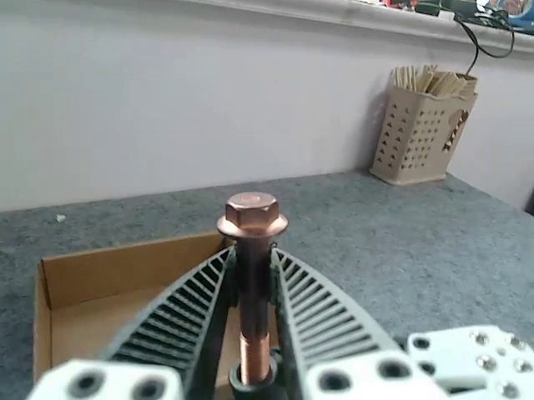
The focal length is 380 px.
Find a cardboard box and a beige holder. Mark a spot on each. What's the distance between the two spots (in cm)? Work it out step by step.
Cardboard box: at (89, 292), depth ≈ 32.8 cm
Beige holder: at (423, 125), depth ≈ 60.8 cm
Difference in the image plane ≈ 45.2 cm
Depth difference = 60.8 - 32.8 = 28.0 cm
Total distance = sqrt(difference in the image plane^2 + depth difference^2) = sqrt(45.2^2 + 28.0^2) = 53.2 cm
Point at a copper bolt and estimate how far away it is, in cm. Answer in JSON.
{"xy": [253, 220], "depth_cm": 11.8}
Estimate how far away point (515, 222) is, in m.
0.593
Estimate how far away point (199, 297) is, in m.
0.104
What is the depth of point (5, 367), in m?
0.266
